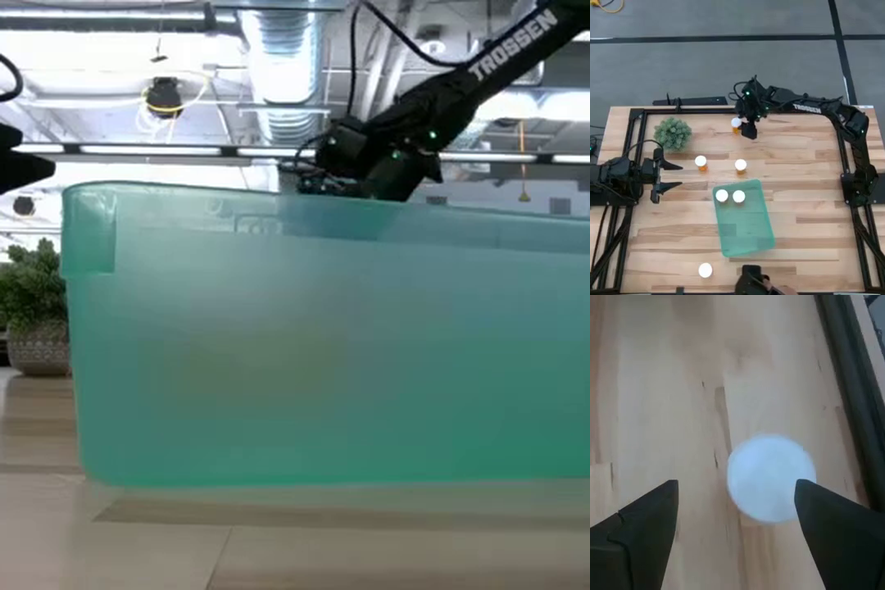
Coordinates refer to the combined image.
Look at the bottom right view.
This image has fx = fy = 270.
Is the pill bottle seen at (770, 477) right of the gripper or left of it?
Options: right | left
right
